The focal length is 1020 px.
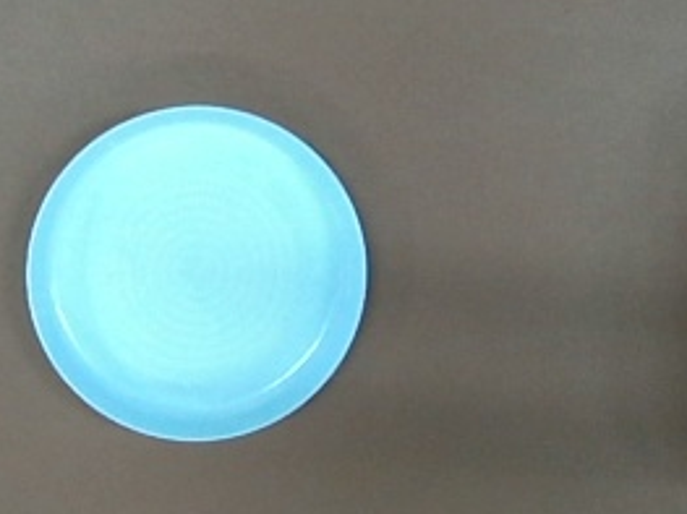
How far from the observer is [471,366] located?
0.602 metres

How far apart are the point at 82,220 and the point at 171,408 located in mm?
117

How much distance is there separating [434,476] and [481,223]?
0.153m

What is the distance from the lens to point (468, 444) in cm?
60.8

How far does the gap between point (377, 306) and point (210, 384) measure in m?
0.106

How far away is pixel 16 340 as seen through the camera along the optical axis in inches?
21.97

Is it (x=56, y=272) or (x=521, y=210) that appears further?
(x=521, y=210)

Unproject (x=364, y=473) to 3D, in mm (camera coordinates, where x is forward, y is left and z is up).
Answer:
(600, -12, -127)

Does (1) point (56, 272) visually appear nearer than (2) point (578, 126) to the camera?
Yes

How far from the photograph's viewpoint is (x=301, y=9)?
22.06 inches

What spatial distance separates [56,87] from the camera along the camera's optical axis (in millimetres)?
544

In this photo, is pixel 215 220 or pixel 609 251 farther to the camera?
pixel 609 251

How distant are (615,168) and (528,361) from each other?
124mm

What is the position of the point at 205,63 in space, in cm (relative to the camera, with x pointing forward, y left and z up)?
(55.6, 7.7, 10.7)

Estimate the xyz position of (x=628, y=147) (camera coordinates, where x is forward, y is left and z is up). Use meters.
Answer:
(0.600, -0.165, 0.064)

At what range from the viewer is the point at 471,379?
0.603 metres

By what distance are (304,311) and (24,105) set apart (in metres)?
0.192

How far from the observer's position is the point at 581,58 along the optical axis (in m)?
0.589

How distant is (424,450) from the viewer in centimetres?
60.4

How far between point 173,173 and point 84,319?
0.095 meters

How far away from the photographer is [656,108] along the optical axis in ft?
1.969
